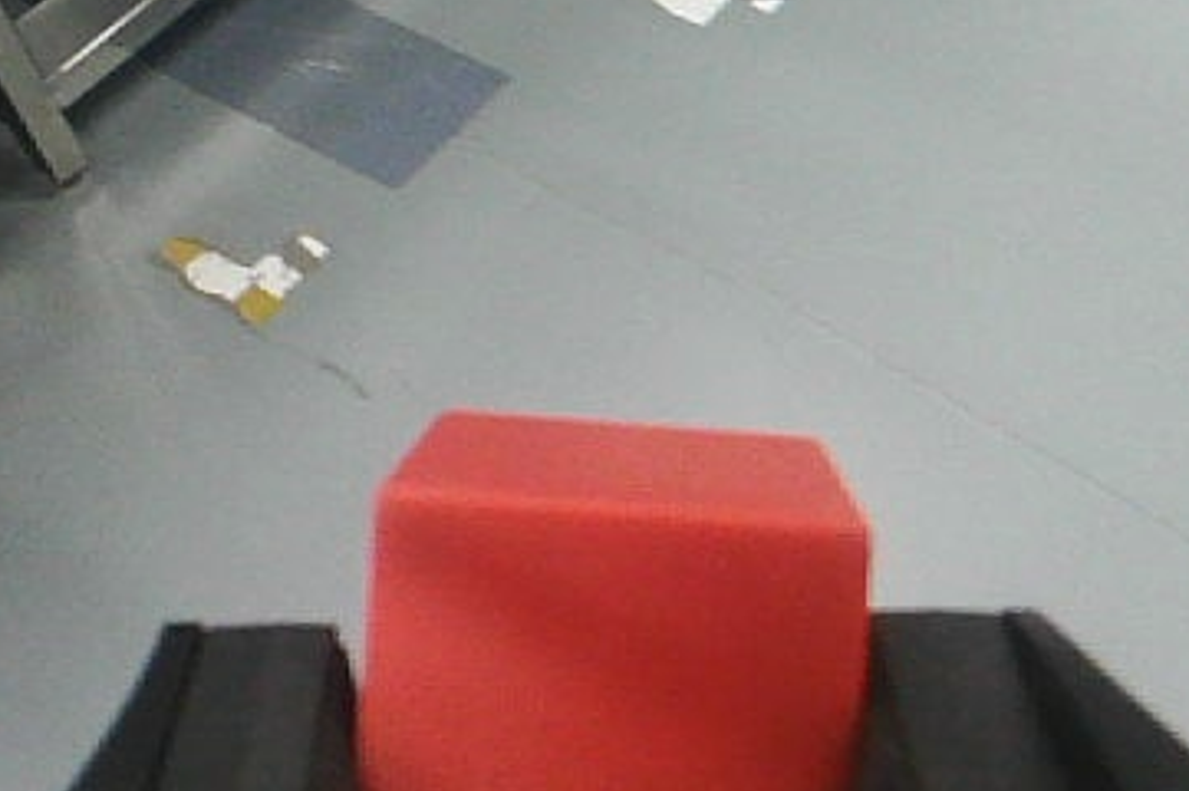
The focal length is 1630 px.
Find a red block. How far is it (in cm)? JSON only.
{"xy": [617, 739], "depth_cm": 10.2}
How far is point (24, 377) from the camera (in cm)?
137.6
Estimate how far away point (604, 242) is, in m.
1.492
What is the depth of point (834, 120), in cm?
158.9
